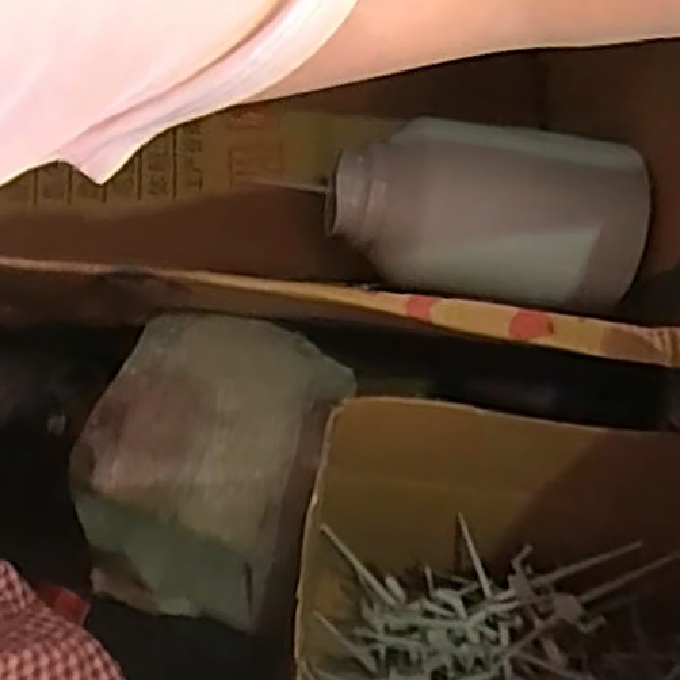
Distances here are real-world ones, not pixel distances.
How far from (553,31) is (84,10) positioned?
0.470 feet

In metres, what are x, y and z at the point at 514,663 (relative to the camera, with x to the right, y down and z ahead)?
(0.132, 0.251, 0.792)

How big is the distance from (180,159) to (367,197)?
0.200 metres

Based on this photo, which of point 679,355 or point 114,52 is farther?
point 679,355

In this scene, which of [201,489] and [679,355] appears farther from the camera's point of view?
[201,489]

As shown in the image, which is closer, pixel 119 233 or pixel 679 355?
pixel 679 355

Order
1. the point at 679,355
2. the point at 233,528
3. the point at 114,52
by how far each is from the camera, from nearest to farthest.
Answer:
1. the point at 114,52
2. the point at 679,355
3. the point at 233,528

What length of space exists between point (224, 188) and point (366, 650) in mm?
414

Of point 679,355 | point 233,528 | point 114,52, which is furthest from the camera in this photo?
point 233,528

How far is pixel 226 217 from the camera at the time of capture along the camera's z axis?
824 mm

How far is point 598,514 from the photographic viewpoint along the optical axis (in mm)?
770

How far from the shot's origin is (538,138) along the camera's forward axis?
2.438 ft

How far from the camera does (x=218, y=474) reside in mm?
771

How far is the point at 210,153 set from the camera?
0.847 metres

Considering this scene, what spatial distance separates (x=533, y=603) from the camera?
801mm

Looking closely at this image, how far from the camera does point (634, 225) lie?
721 mm

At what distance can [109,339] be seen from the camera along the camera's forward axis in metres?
1.015

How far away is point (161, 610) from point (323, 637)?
15.1cm

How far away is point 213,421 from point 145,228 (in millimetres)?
186

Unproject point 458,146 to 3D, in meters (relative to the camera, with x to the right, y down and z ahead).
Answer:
(0.083, -0.139, 0.698)

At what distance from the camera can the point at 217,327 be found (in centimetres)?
82.0

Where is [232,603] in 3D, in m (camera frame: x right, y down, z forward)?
(-0.101, 0.241, 0.891)

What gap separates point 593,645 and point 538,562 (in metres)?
0.081
